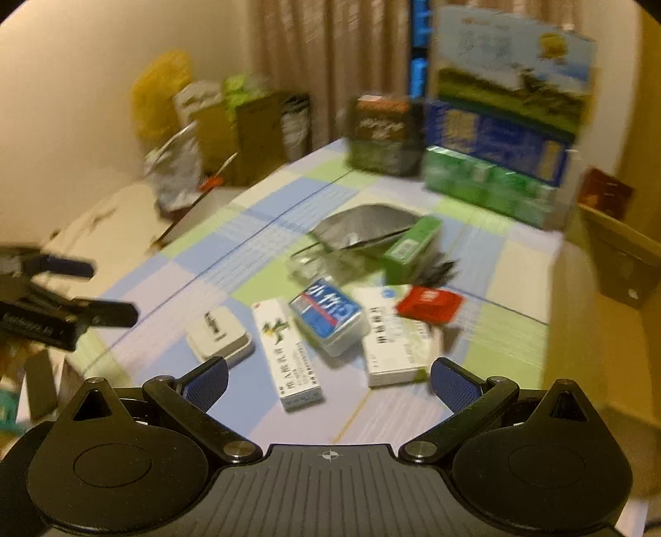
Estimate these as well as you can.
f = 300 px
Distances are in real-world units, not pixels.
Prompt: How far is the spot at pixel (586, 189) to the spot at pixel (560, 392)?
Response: 533 millimetres.

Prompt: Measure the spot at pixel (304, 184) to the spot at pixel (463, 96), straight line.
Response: 364 millimetres.

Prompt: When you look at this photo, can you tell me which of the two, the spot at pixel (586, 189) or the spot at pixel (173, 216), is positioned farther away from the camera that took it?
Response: The spot at pixel (173, 216).

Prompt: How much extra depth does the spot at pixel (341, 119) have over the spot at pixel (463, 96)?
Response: 1145 millimetres.

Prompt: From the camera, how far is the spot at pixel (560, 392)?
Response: 68 millimetres.

